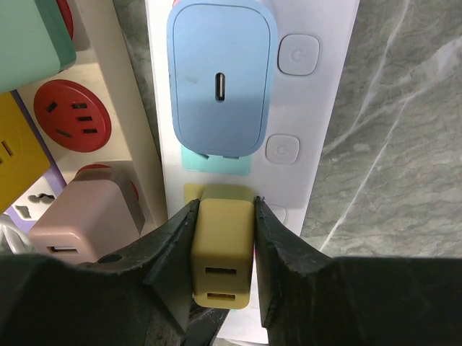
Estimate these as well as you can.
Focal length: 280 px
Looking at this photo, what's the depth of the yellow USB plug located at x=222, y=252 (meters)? 0.114 meters.
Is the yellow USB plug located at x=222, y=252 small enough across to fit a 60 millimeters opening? Yes.
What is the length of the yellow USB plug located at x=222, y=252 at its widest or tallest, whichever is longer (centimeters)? 5.7 centimeters.
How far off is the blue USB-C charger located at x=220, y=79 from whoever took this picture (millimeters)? 100 millimeters.
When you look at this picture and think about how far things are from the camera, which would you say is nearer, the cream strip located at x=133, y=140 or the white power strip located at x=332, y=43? The white power strip.
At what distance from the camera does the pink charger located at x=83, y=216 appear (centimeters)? 11.3 centimeters.
